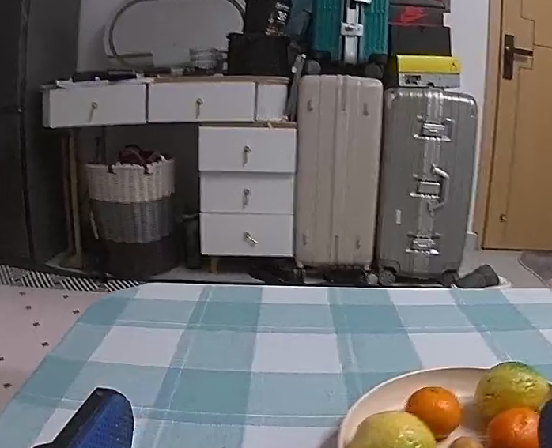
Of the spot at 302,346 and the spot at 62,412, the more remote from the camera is the spot at 302,346.
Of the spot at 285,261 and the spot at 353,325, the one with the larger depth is the spot at 285,261.
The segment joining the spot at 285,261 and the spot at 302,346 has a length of 176 cm.
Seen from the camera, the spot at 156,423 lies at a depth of 40 cm.
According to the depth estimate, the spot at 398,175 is 209 cm from the camera.
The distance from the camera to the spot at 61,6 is 250 cm.
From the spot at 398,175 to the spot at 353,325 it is 160 cm.
